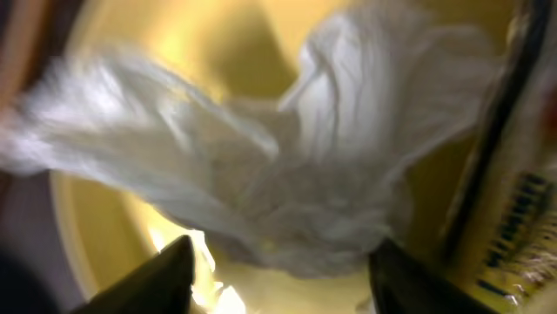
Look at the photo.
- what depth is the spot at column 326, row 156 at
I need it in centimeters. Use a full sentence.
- Looking through the camera, the spot at column 326, row 156 is about 9.7 cm away.
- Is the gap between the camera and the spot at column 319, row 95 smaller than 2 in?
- No.
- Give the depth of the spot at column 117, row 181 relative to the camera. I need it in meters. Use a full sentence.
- The spot at column 117, row 181 appears at a camera distance of 0.103 m.
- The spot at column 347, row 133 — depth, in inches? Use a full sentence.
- From the lens, the spot at column 347, row 133 is about 3.7 in away.
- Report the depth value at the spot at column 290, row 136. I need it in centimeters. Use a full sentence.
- Along the camera's viewing axis, the spot at column 290, row 136 is 10.0 cm out.
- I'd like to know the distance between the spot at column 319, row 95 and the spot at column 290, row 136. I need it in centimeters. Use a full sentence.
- The distance from the spot at column 319, row 95 to the spot at column 290, row 136 is 1.7 cm.
